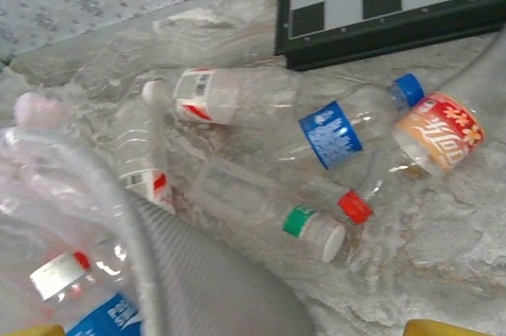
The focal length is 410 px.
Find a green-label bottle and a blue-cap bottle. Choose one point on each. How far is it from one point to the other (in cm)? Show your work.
Green-label bottle: pixel (297, 218), depth: about 37.9 cm
Blue-cap bottle: pixel (334, 132), depth: about 37.8 cm
Difference in the image plane: about 8.7 cm
Depth difference = 37.9 - 37.8 = 0.1 cm
Straight-line distance = sqrt(difference in the image plane^2 + depth difference^2) = sqrt(8.7^2 + 0.1^2) = 8.7 cm
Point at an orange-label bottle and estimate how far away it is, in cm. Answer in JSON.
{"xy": [437, 132], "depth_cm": 33.1}
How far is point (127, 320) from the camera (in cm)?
26.9
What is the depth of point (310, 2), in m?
0.46
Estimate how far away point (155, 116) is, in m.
0.53
